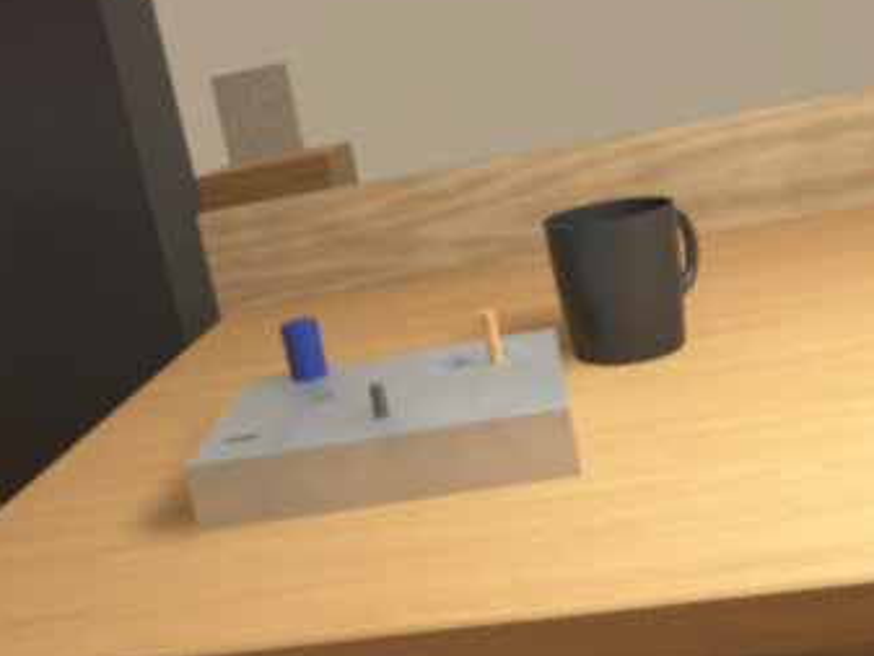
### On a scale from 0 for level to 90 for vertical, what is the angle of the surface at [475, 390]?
0°

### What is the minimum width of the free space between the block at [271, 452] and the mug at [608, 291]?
3.2 centimeters

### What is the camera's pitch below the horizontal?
14°

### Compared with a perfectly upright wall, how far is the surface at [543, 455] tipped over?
0°

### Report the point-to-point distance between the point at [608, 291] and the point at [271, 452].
26.2 centimeters

